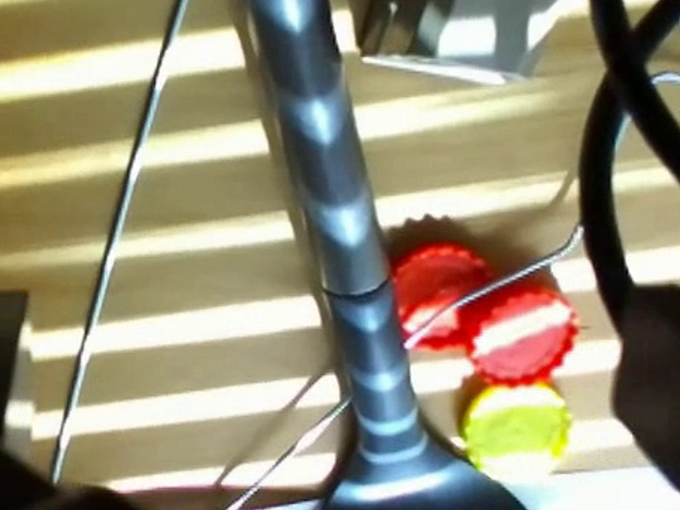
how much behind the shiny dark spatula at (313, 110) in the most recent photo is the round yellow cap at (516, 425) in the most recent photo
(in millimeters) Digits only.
69
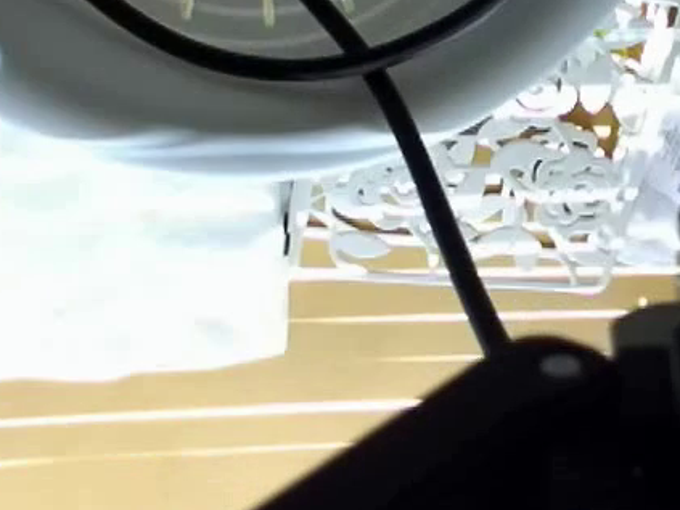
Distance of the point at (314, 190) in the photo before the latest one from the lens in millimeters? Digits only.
275
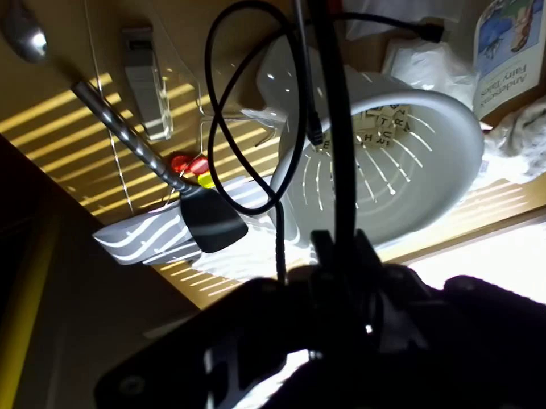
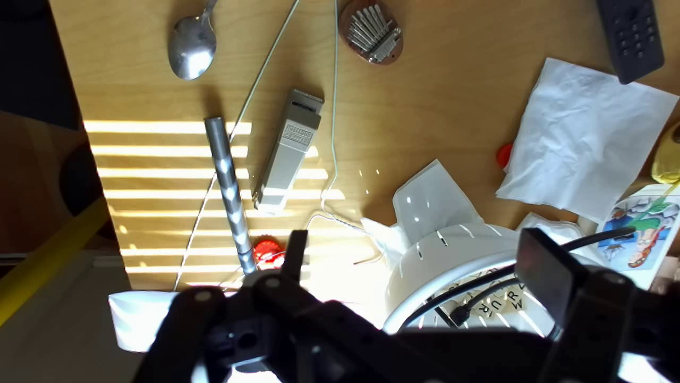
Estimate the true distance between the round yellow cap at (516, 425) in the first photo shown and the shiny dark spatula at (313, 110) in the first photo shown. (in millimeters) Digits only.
122
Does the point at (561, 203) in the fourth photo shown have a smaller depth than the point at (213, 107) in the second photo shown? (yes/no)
No.
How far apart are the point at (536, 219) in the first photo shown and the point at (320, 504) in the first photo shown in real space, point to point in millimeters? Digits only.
107
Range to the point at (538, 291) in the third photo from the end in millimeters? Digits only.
589
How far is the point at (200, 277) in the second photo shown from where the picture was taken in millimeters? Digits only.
562
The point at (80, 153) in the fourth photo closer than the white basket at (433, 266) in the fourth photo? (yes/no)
No.
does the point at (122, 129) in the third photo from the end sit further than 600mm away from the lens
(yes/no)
No.
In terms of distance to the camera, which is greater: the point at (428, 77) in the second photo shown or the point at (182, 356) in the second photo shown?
point at (182, 356) in the second photo shown
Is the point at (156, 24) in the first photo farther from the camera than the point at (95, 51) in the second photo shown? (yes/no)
No.
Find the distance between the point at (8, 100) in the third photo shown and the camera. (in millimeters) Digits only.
508
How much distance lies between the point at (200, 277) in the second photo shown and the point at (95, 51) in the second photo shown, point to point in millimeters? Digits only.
200
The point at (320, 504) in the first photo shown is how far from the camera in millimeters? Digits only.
342
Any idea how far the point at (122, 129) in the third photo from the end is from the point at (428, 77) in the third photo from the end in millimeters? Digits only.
94
